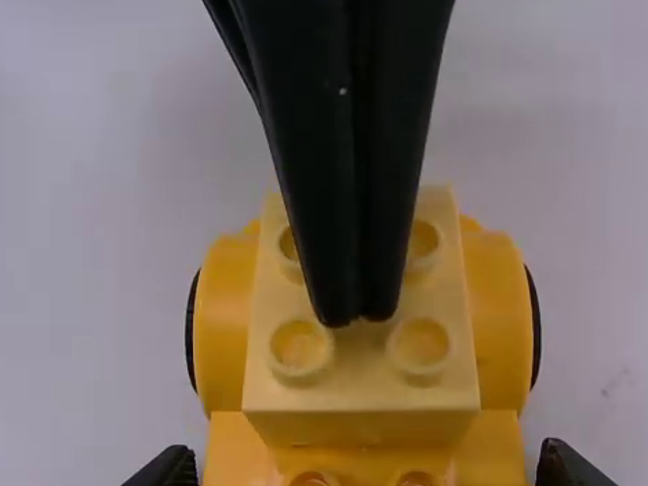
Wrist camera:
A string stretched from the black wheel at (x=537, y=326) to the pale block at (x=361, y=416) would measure 4 cm.
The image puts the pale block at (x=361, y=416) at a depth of 7 cm.
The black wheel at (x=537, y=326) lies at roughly 9 cm from the camera.
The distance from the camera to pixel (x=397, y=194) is 6 cm.
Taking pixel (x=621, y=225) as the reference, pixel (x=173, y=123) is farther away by 3 cm.
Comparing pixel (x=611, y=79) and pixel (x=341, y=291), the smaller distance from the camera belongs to pixel (x=341, y=291).
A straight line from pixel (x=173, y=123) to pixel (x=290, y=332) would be 11 cm long.
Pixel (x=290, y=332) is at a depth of 7 cm.
